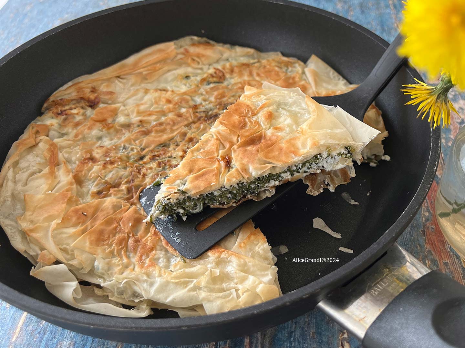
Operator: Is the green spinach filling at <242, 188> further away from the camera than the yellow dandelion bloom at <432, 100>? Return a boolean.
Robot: true
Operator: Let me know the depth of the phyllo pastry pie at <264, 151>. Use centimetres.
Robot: 33.3 cm
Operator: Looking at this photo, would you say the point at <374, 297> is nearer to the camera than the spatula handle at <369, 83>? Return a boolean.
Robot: true
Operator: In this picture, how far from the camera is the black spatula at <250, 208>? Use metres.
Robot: 0.332 m
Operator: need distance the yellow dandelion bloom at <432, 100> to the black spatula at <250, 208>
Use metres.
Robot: 0.131 m
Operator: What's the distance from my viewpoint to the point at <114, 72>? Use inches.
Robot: 16.1 in
